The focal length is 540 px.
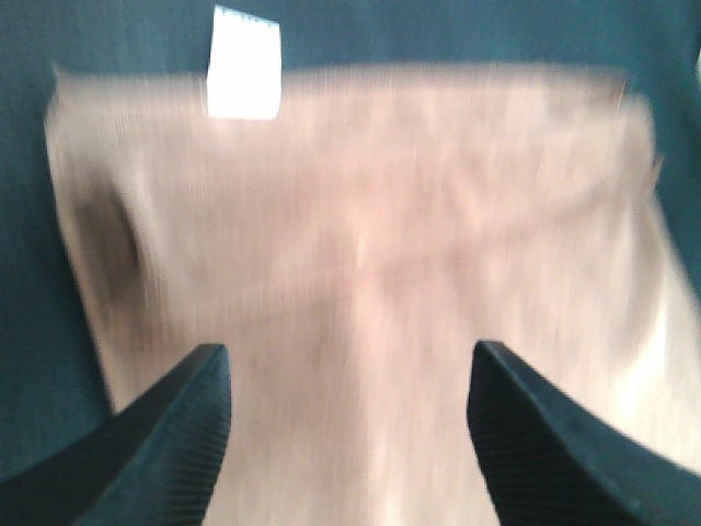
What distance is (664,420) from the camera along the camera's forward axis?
0.296 m

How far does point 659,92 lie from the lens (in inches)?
15.34

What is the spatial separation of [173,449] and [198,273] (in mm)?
98

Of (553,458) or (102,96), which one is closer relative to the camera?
(553,458)

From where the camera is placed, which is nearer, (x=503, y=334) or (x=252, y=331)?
(x=252, y=331)

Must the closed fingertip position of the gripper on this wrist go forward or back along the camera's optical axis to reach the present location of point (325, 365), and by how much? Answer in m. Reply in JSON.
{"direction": "forward", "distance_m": 0.074}

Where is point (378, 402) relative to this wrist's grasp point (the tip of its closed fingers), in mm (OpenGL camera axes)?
(11, -29, -82)

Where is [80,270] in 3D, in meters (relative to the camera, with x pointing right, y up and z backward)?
(-0.079, -0.009, -0.161)

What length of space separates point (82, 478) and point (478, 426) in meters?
0.077

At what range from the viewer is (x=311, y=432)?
0.610ft

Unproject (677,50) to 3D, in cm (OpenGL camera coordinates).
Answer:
(25.4, 14.5, -42.1)

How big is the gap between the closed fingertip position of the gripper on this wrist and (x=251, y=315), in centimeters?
7.2

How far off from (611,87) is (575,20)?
0.049 m

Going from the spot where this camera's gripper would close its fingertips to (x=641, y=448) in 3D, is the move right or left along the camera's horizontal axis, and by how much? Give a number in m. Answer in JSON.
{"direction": "right", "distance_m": 0.042}

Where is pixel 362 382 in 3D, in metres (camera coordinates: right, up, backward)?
(0.005, -0.053, -0.201)

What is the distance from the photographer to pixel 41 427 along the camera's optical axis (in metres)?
0.146

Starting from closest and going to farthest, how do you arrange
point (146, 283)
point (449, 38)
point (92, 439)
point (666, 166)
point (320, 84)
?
point (92, 439)
point (146, 283)
point (320, 84)
point (449, 38)
point (666, 166)

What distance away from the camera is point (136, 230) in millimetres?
172

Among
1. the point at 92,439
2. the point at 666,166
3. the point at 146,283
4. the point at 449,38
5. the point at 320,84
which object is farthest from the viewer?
the point at 666,166

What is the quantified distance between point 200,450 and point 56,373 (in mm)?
75

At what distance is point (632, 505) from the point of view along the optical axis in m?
0.062

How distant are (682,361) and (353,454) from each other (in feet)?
0.764

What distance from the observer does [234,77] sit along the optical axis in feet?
0.680

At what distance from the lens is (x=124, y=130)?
0.178 meters

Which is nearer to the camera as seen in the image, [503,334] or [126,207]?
[126,207]

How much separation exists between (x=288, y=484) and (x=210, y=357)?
92mm

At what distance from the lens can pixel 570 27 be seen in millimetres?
347
